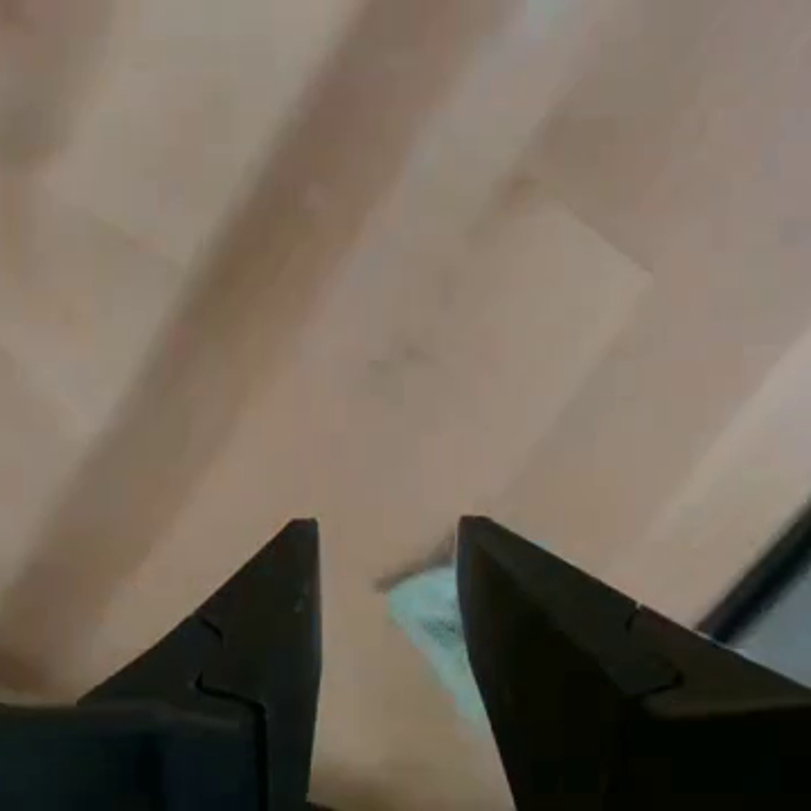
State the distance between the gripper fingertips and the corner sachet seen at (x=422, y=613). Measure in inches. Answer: 4
